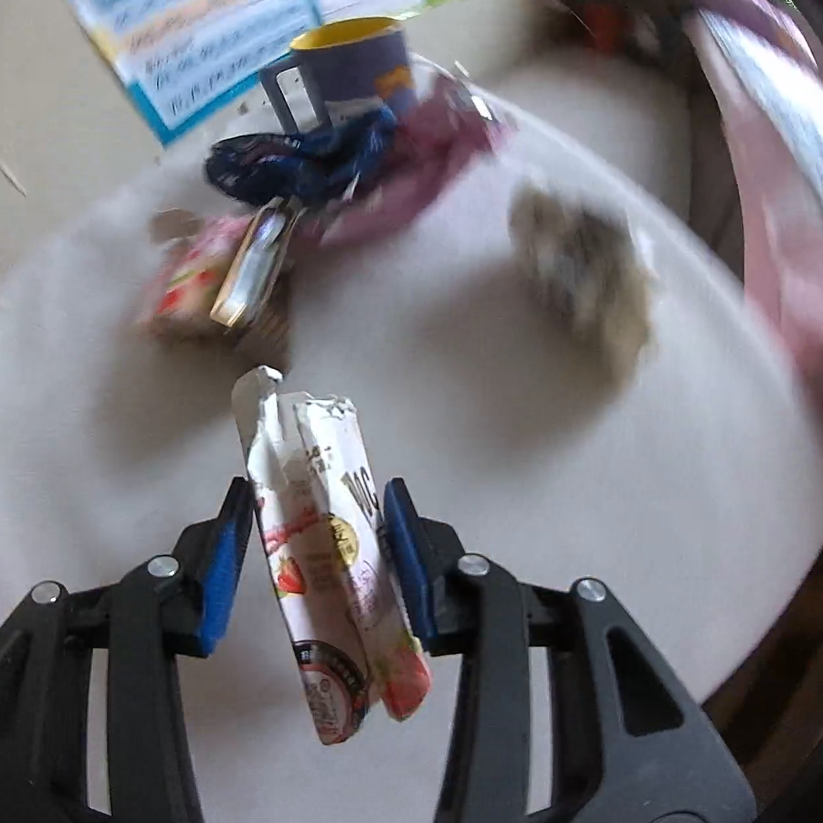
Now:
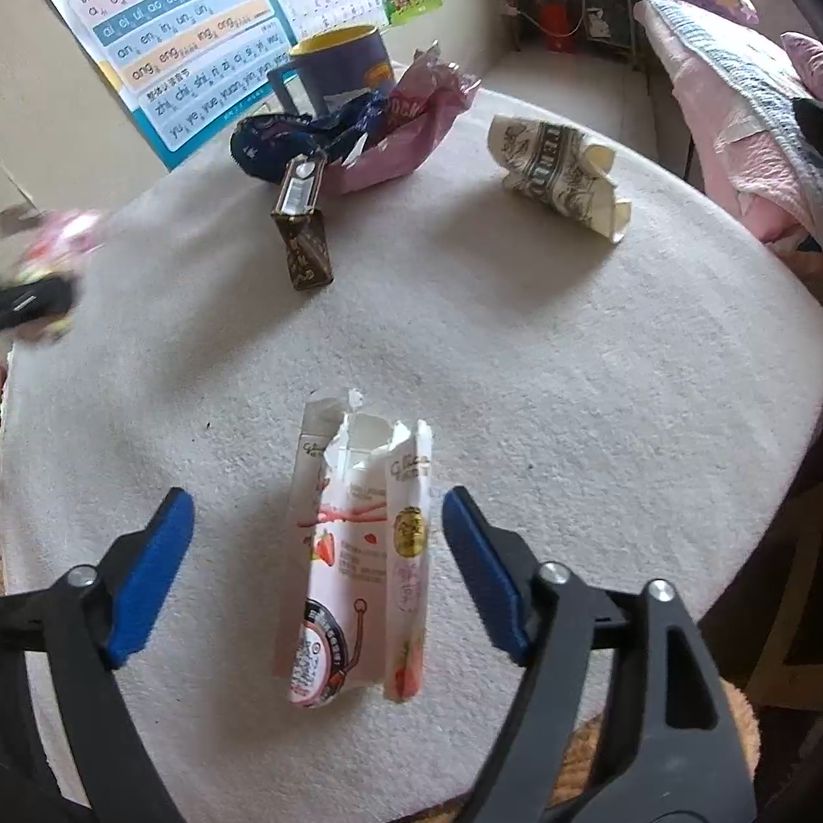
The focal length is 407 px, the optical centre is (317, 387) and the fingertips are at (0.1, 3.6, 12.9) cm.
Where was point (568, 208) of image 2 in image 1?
[582, 330]
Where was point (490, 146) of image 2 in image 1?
[511, 219]
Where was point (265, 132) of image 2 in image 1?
[245, 156]
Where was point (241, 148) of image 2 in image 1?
[217, 176]
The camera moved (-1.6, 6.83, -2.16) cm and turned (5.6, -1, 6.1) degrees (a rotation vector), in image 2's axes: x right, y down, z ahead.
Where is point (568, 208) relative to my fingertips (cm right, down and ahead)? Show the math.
Same point in image 1: (582, 330)
Lens distortion: too large to triangulate
Depth ≈ 16.0 cm
Right of the camera ≈ 12.5 cm
Down from the camera ≈ -8.9 cm
From the fingertips = (right, down, depth) - fingertips = (12.5, -8.9, 16.0) - (0.1, 3.6, 12.9) = (12.4, -12.5, 3.1) cm
Between the fingers? no
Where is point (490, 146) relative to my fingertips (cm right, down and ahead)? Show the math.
Same point in image 1: (511, 219)
Lens distortion: too large to triangulate
Depth ≈ 18.4 cm
Right of the camera ≈ 9.7 cm
Down from the camera ≈ -13.5 cm
From the fingertips = (right, down, depth) - fingertips = (9.7, -13.5, 18.4) - (0.1, 3.6, 12.9) = (9.6, -17.1, 5.5) cm
Between the fingers? no
